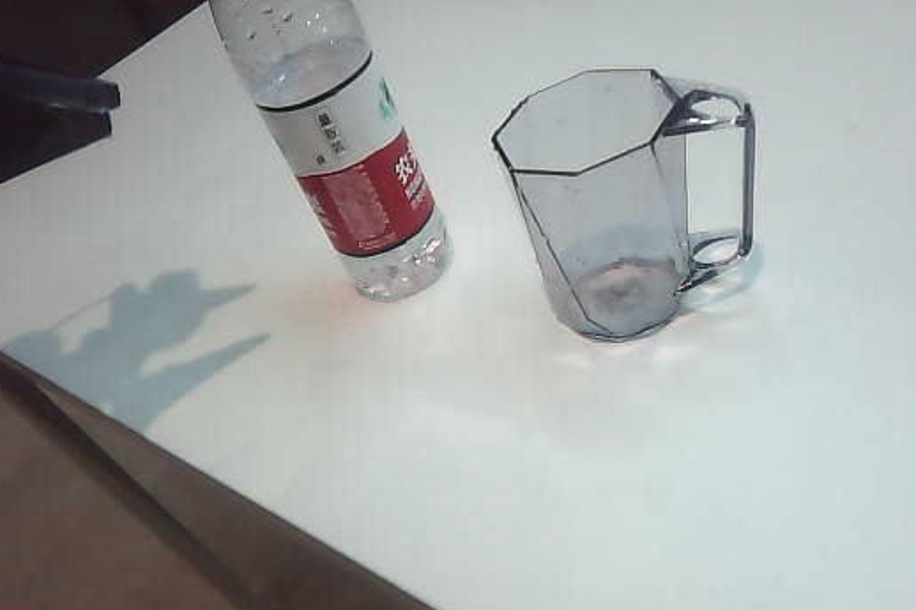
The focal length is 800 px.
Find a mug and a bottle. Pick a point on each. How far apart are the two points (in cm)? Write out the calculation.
Mug: at (618, 273), depth ≈ 36.0 cm
Bottle: at (289, 25), depth ≈ 35.5 cm
Offset across the image ≈ 18.1 cm
Depth offset = 36.0 - 35.5 = 0.5 cm
Distance = √(offset across the image² + depth offset²) = √(18.1² + 0.5²) = 18.1 cm
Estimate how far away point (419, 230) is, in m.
0.441
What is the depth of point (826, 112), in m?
0.465
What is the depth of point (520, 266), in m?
0.454
